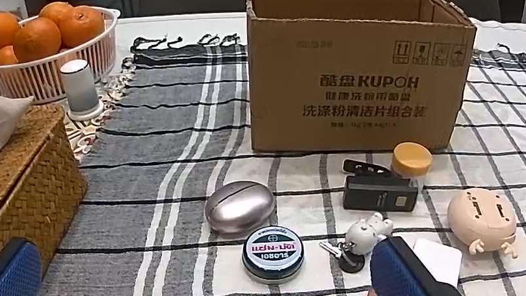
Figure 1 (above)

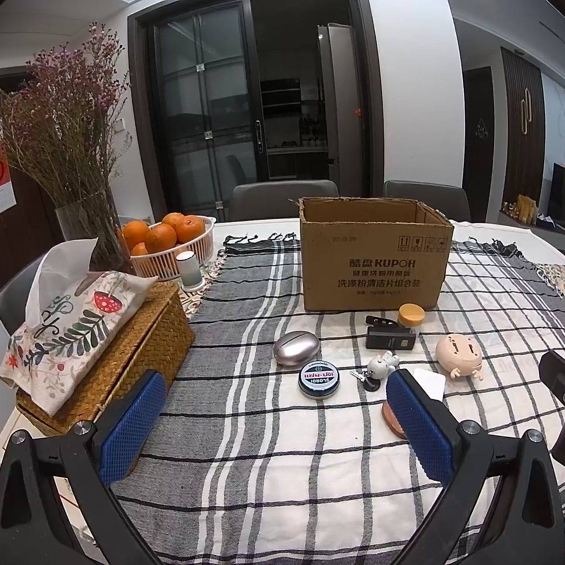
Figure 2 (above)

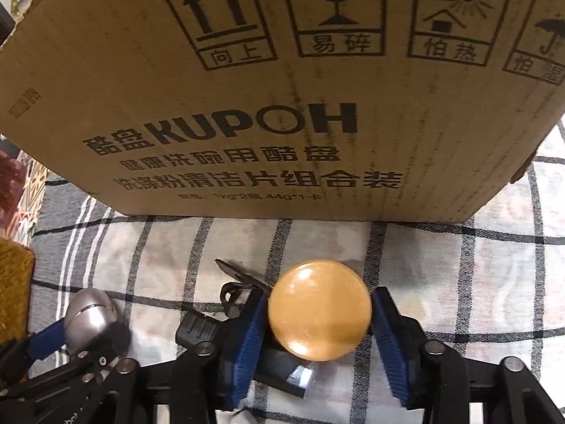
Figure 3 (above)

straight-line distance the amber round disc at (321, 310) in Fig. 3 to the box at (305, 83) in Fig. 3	8 centimeters
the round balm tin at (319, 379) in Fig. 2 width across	5 centimeters
